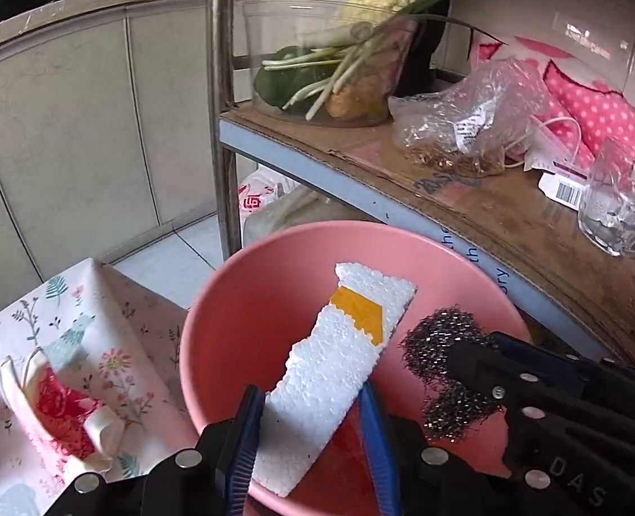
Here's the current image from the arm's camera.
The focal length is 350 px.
Query: How far into the scene is the white styrofoam strip located at 333,369, counting from the camera in millimetres? Format: JSON
Result: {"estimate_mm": 118}
Query: How far off is the crinkled plastic bag located at 473,115 from whoever took this picture in millimetres? Format: JSON
Result: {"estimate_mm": 258}
Query: Of the white face mask located at 51,403 and the round basin located at 254,318, which has the smaller depth? Format: JSON
Result: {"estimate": "white face mask"}
Query: Is point 422,216 in excess of 410 millimetres from the lens? Format: JSON
Result: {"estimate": false}
